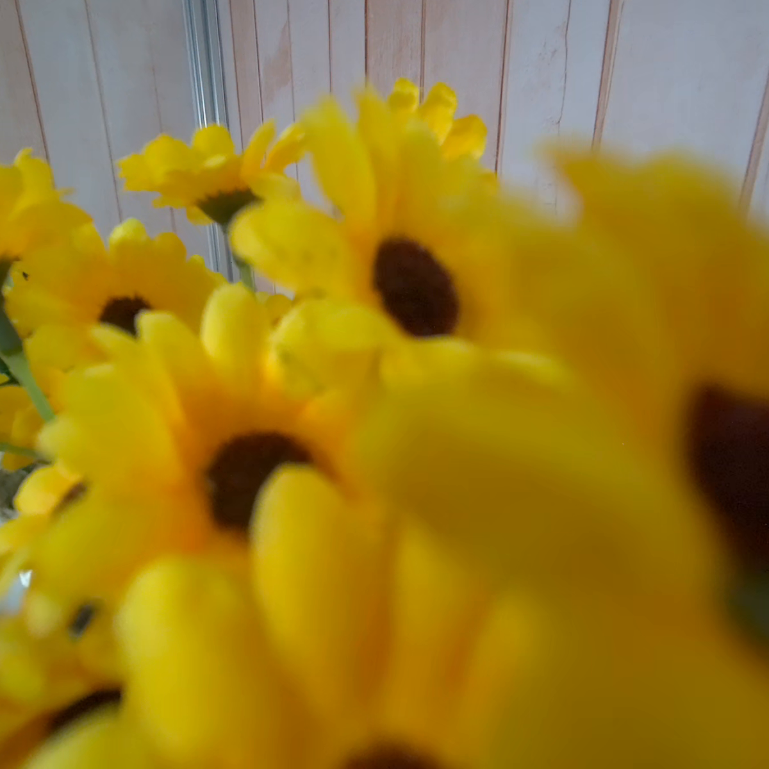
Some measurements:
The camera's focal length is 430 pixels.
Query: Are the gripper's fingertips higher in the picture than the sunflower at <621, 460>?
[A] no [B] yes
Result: A
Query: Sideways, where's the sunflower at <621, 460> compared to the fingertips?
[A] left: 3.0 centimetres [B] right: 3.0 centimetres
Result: B
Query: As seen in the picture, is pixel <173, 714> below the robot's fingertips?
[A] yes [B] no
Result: A
